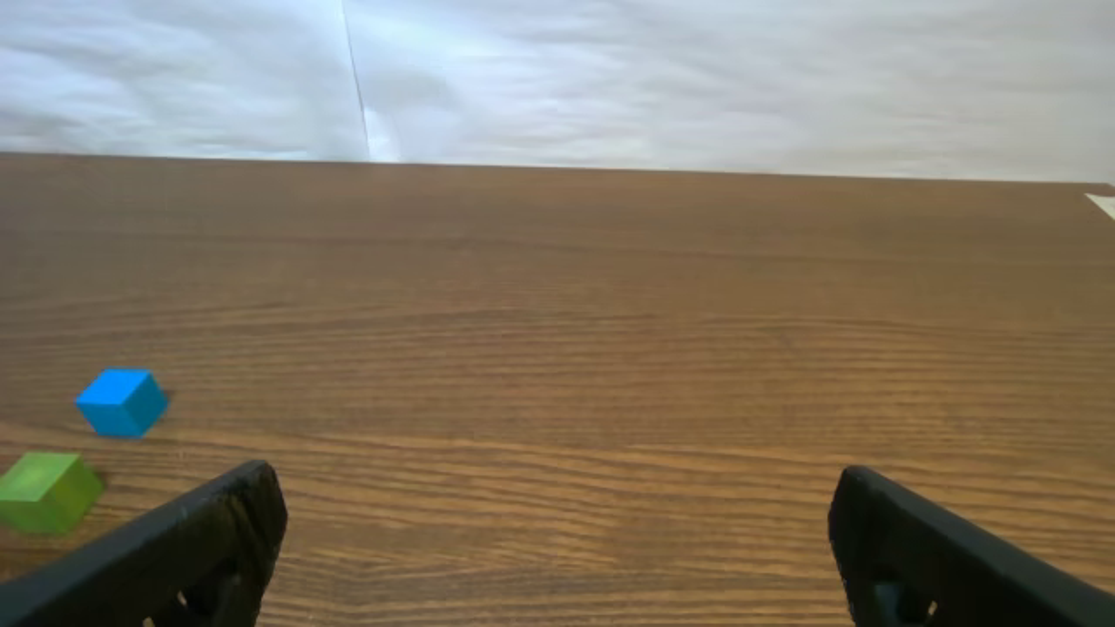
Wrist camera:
Input: width check, the blue cube located at 122,401 vs 0.8 inches: is it wider
Reply YES or NO.
Output: YES
Input: Depth estimate for the blue cube located at 122,401, please. Measure in inches. Write numbers in words.
Output: Twelve inches
Input: Estimate the distance between the camera and the smaller green cube located at 53,486. Measure in inches. Write numbers in words.
Output: Ten inches
